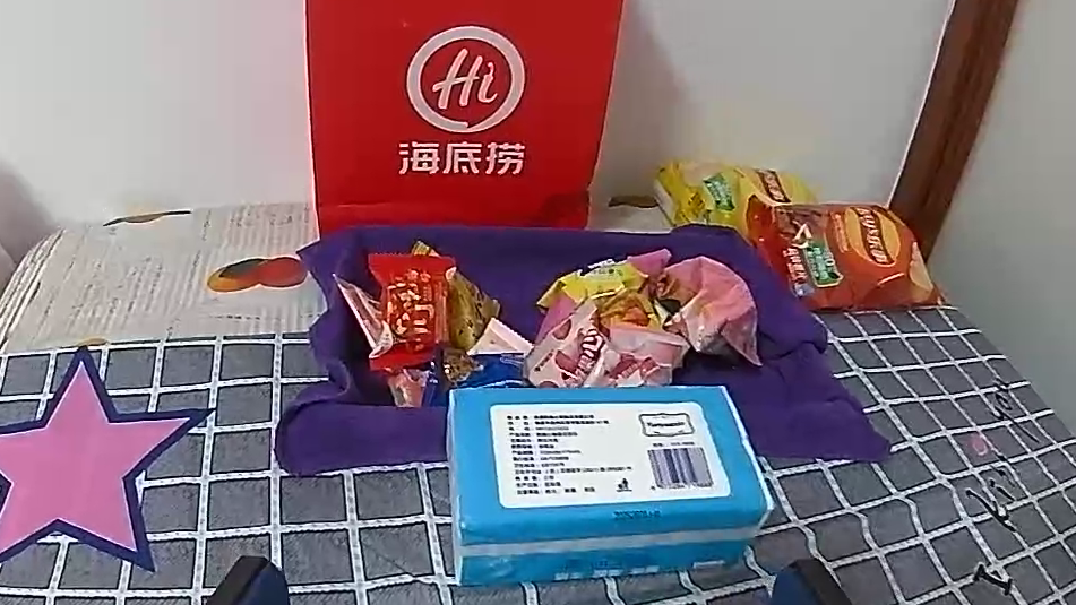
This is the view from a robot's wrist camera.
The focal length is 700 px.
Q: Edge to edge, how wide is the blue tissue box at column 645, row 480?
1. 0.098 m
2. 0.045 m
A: 1
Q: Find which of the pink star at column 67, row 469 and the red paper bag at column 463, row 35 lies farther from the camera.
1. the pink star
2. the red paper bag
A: 2
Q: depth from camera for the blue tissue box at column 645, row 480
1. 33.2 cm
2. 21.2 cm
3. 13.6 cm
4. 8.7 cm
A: 1
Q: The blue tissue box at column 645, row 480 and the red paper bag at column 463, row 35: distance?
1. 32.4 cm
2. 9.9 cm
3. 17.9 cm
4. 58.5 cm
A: 1
